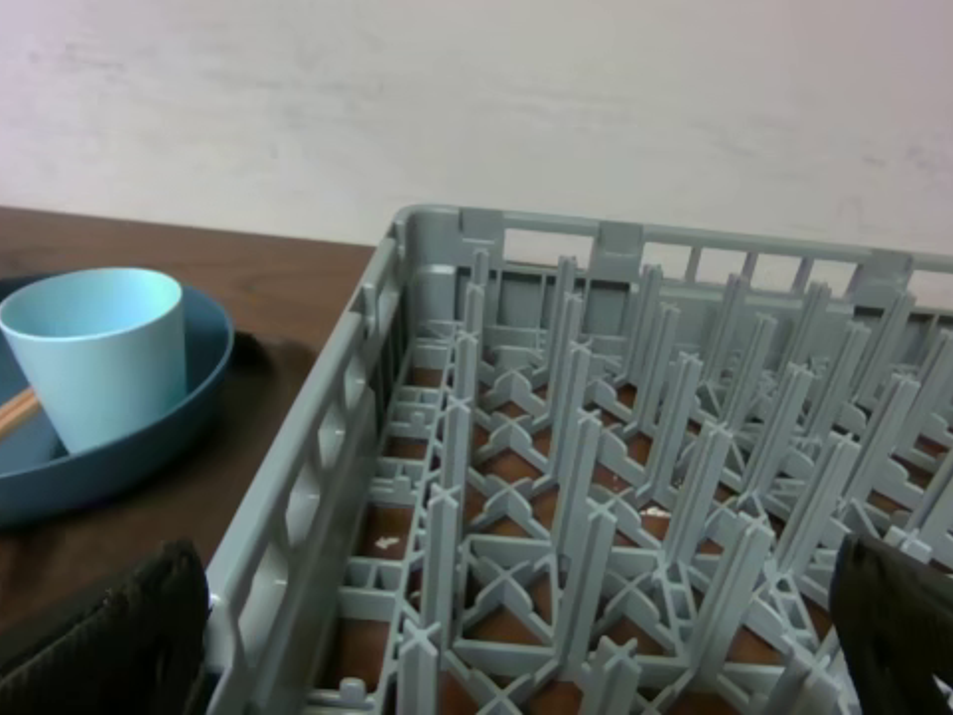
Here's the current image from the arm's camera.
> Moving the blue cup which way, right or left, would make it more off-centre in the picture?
Left.
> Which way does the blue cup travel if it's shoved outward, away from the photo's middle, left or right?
Left.
